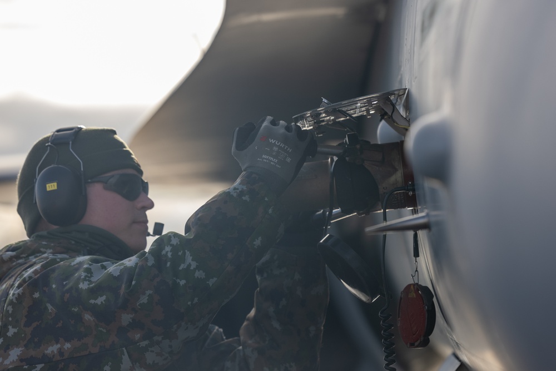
Next: overall length of the green beanie near (89, 153).
0.25m.
What does the ear protection headset near (61, 184) measure lengthwise?
0.20m.
I'm wondering whether the black glove near (273, 151) is less wide than 0.054m. Return a boolean.
False
Not the pixel distance, the real one: how far is the black sunglasses near (123, 184) from the ear protection headset near (61, 184)?
0.15m.
